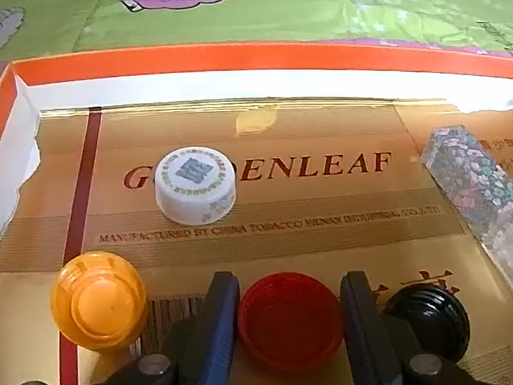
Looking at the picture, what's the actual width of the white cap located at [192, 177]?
around 2.9 centimetres
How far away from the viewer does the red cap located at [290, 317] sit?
around 11.9 centimetres
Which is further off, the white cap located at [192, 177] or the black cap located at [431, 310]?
the white cap
